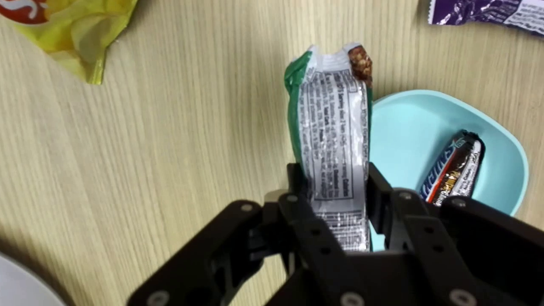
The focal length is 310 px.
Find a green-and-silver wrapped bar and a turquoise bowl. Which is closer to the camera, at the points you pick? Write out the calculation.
Green-and-silver wrapped bar: pixel (333, 114), depth ≈ 14.0 cm
Turquoise bowl: pixel (408, 128), depth ≈ 26.6 cm
Compare the depths: 14.0 < 26.6
Closer: green-and-silver wrapped bar
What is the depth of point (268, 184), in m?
0.268
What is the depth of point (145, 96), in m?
0.231
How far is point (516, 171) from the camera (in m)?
0.269
